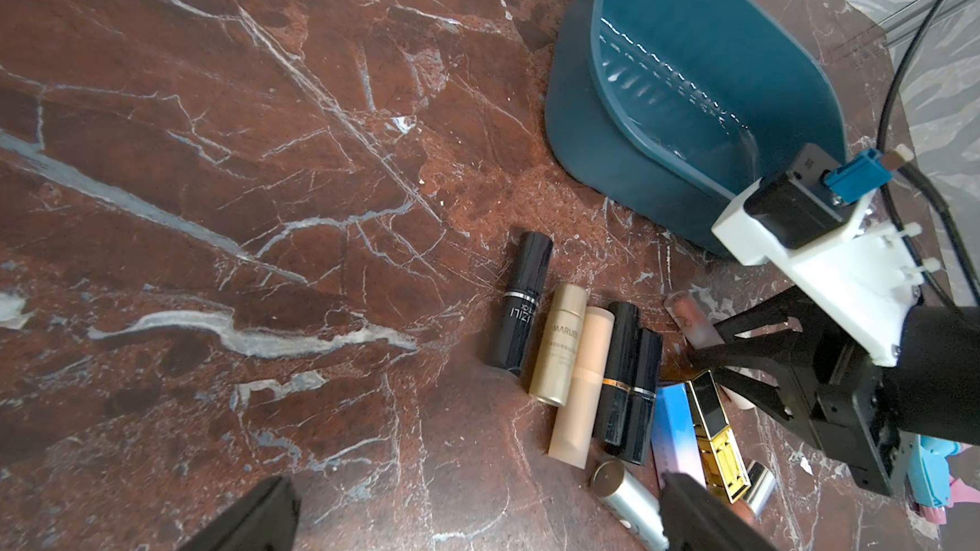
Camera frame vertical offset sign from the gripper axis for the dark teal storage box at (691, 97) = up
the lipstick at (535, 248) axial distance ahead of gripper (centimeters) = 13
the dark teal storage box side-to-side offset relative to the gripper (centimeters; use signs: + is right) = 19
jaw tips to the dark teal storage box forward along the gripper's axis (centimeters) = 30
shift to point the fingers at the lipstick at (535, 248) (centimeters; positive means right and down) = 3, -1
